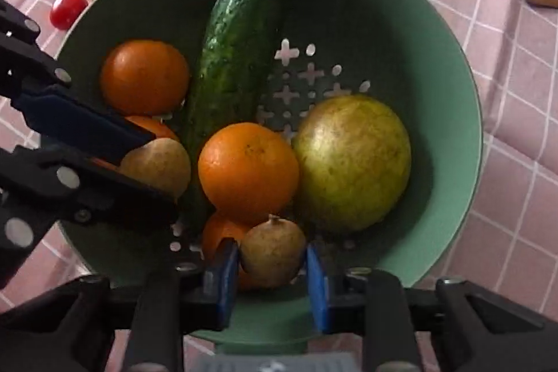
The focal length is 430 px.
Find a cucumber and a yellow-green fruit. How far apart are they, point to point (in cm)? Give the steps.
Cucumber: pixel (246, 17), depth ≈ 19.4 cm
Yellow-green fruit: pixel (351, 146), depth ≈ 18.2 cm
Offset in the image plane ≈ 7.6 cm
Depth offset = 19.4 - 18.2 = 1.2 cm
Straight-line distance = √(offset in the image plane² + depth offset²) = √(7.6² + 1.2²) = 7.7 cm
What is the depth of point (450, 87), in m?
0.188
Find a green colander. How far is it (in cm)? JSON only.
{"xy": [358, 30], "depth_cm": 23.2}
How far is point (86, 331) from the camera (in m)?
0.067
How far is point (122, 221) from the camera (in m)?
0.126
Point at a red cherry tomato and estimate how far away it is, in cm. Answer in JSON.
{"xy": [68, 7], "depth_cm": 25.9}
